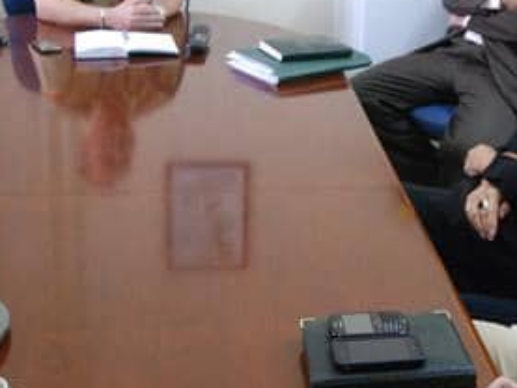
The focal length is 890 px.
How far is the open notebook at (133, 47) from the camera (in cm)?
227.8
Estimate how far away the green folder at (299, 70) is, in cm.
217.4
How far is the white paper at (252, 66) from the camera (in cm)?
215.1
